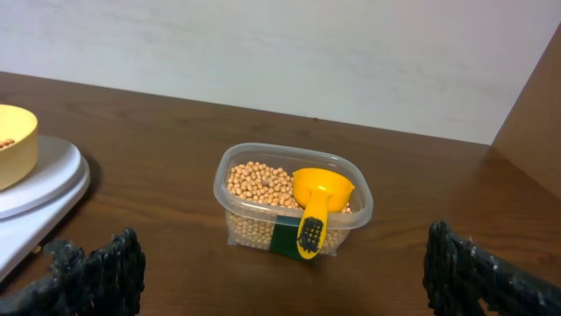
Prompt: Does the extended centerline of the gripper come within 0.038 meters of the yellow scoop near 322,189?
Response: nope

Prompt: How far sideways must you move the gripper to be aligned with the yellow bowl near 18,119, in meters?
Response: 0.278 meters left

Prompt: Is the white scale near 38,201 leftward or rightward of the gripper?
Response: left

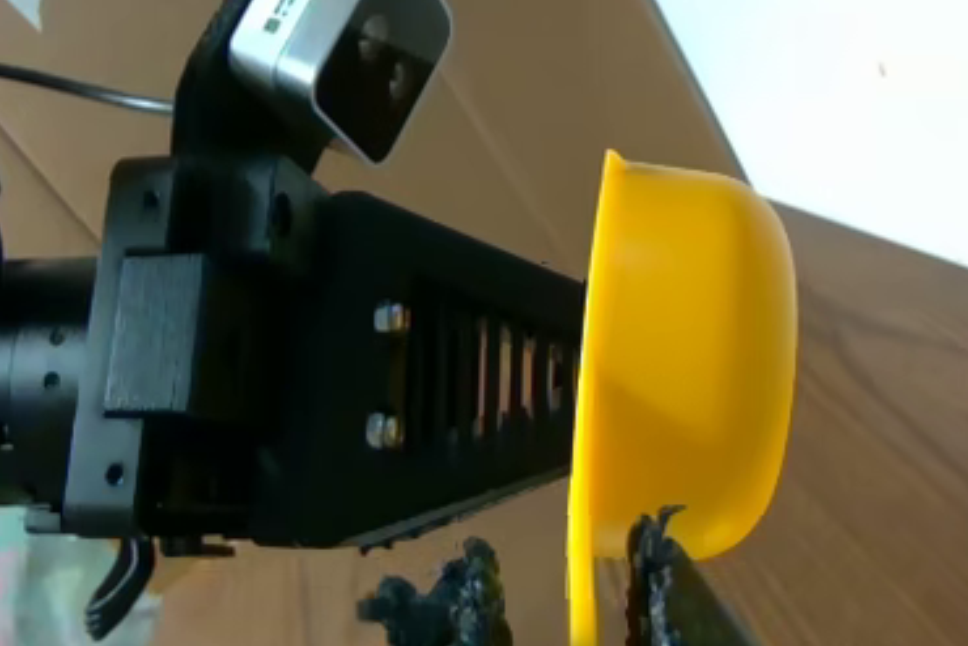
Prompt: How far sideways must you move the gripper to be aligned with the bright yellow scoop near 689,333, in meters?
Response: 0.023 meters right

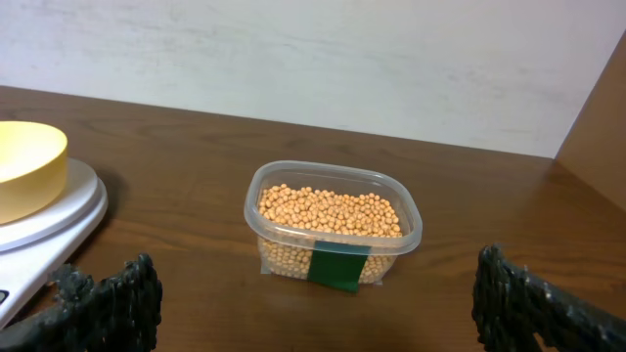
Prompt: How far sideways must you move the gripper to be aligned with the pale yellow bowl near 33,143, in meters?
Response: 0.269 meters left

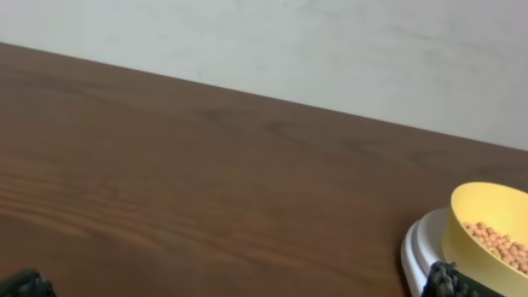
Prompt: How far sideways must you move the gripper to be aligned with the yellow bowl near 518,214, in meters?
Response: 0.241 meters right

